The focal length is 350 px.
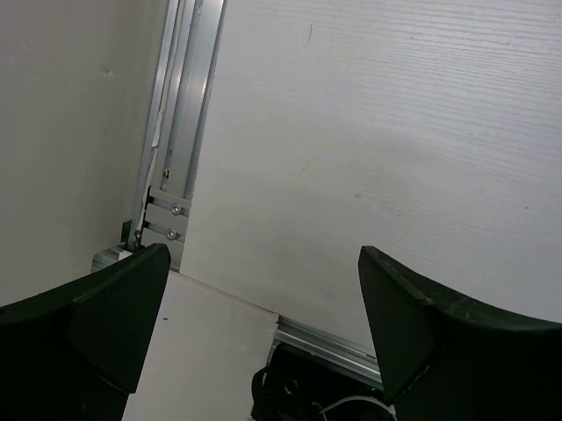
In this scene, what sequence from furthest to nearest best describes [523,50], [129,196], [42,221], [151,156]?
[129,196]
[151,156]
[42,221]
[523,50]

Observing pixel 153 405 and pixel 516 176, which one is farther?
pixel 153 405

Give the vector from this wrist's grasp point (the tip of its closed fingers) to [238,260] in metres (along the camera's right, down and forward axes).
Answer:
(-0.030, 0.030, 0.191)

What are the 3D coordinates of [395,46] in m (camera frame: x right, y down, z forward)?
(0.094, -0.130, 0.266)

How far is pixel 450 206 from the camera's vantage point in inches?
10.77

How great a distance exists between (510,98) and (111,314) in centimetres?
28.9

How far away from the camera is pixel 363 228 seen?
0.30 metres

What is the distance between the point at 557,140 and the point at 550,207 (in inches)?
1.91

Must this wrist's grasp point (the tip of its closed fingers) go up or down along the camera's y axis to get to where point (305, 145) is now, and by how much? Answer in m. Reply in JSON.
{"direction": "up", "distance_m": 0.077}

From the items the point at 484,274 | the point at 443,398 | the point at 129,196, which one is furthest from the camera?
the point at 129,196

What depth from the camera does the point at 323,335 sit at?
32.7 cm

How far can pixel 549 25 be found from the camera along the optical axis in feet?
0.77

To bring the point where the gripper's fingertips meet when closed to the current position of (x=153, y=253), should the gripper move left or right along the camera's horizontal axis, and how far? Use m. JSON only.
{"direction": "left", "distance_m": 0.042}

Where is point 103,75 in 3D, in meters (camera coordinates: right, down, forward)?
(-0.161, -0.130, 0.321)

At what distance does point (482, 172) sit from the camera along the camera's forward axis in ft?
0.86

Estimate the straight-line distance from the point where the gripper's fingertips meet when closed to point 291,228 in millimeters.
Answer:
169

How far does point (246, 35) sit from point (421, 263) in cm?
24.7

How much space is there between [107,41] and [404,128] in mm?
275

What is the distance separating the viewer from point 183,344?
0.37 m

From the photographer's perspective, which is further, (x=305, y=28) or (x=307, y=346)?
(x=307, y=346)

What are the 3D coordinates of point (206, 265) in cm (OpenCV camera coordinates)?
(-6.9, 5.3, 35.3)

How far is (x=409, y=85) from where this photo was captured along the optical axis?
0.27m

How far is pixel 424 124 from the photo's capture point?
0.27m

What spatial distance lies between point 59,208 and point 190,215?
0.401 ft

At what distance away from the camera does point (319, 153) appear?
0.30 m

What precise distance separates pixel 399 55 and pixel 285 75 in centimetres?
9.2
